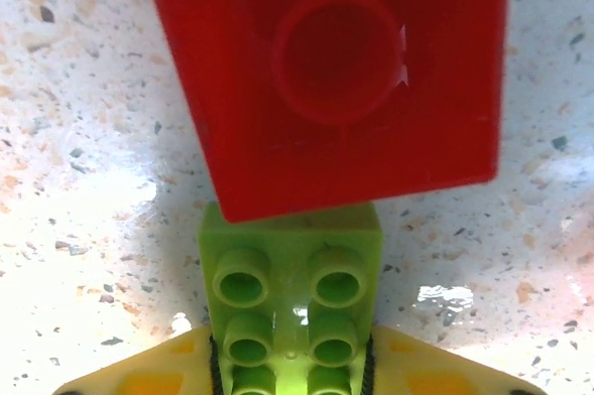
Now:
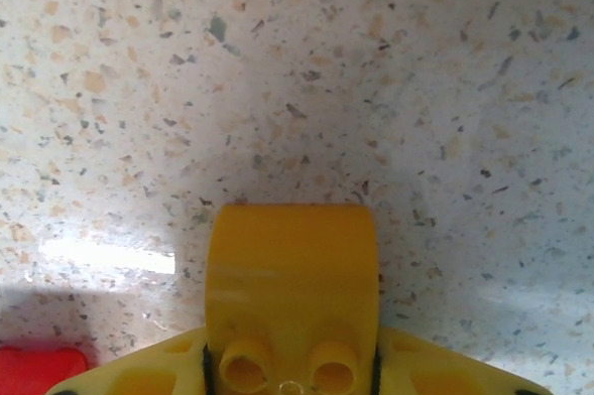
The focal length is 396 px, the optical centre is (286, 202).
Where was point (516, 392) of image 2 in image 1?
on the gripper
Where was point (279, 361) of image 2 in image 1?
moved
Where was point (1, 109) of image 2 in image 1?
out of view
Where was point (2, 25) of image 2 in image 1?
out of view
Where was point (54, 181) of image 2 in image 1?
out of view
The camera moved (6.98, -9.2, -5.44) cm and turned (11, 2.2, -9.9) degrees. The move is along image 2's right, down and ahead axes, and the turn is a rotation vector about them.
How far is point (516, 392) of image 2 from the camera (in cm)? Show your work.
Same point in image 1: it moves with the camera, so can't triangulate
Depth ~ 6.1 cm
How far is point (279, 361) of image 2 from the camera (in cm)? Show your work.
Same point in image 1: it moved, so can't triangulate
Depth ~ 7.4 cm
